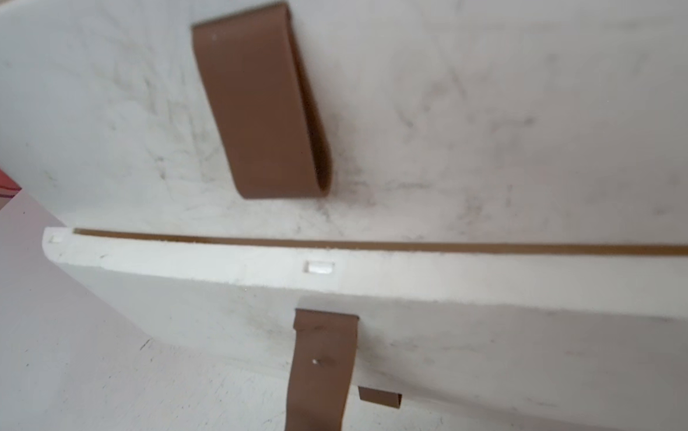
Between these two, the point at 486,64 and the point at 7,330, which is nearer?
the point at 486,64

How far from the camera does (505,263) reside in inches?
3.97

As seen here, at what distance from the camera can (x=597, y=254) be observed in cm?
9.6

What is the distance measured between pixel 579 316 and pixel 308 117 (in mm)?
73

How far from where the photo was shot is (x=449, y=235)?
0.100m

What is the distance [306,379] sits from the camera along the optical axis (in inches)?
4.54

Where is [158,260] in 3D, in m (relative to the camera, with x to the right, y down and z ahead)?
(-0.068, 0.015, 0.134)

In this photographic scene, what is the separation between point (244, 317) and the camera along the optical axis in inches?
5.82

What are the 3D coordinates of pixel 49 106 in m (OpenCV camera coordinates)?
(-0.082, -0.028, 0.100)

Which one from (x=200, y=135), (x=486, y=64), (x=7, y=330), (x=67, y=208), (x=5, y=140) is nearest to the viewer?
(x=486, y=64)

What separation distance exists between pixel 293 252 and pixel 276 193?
1.40 inches

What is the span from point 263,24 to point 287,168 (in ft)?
0.083

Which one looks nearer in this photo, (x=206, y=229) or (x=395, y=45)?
(x=395, y=45)

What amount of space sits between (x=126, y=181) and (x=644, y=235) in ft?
0.432

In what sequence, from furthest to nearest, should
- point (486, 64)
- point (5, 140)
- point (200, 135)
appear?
point (5, 140), point (200, 135), point (486, 64)

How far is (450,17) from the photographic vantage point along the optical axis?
0.066m

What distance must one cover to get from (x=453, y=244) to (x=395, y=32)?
0.052 meters

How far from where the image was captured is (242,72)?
0.075 meters

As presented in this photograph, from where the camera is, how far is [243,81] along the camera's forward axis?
0.075 meters

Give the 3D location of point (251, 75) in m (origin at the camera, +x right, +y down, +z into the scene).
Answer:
(-0.018, -0.024, 0.075)

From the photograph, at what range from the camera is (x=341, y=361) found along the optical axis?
0.384ft

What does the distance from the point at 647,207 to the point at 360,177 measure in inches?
2.13

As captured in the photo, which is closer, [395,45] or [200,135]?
[395,45]
